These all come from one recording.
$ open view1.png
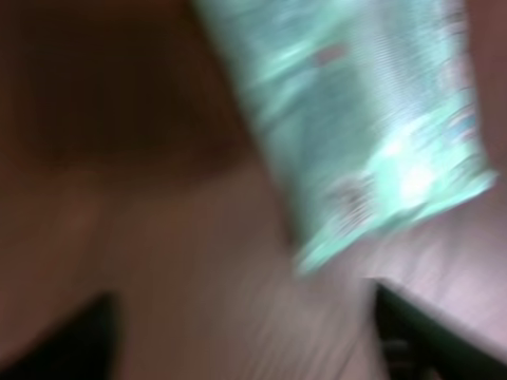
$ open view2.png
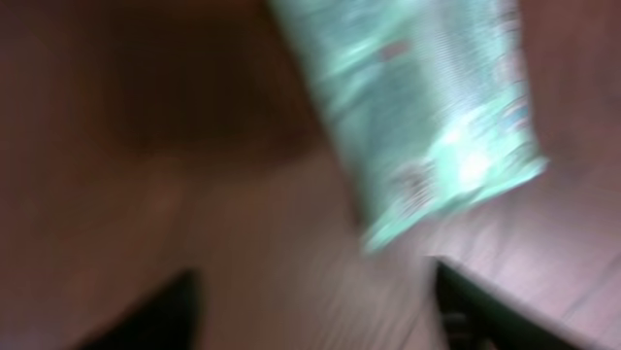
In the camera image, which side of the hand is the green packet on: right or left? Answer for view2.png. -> Right.
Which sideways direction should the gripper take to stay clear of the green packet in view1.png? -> Left.
